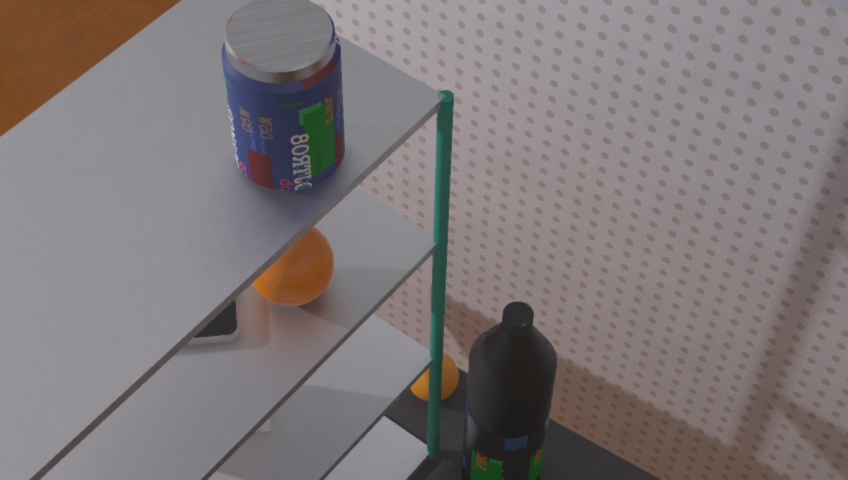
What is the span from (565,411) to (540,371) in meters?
0.778

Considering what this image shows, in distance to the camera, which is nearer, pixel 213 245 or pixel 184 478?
pixel 213 245

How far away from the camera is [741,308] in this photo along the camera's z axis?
1.785 meters

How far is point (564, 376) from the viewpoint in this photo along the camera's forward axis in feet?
6.949

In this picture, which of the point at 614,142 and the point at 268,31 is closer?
the point at 268,31

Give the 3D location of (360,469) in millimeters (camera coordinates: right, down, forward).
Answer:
(-71, 256, 1622)

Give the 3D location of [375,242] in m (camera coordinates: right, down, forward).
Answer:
(-0.045, 0.002, 1.341)

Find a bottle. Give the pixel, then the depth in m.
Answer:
[508, 399], 1.426 m

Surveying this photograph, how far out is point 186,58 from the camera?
3.998ft

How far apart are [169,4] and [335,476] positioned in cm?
177.0

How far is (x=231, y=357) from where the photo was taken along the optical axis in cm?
125.9

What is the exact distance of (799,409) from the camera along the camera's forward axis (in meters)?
1.855

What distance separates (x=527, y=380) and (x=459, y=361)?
847mm

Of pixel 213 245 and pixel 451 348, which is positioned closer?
pixel 213 245

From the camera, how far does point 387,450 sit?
5.374ft

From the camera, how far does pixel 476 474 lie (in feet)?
5.131

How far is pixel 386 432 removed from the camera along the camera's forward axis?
1.653 metres

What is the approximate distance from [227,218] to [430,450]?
597 millimetres
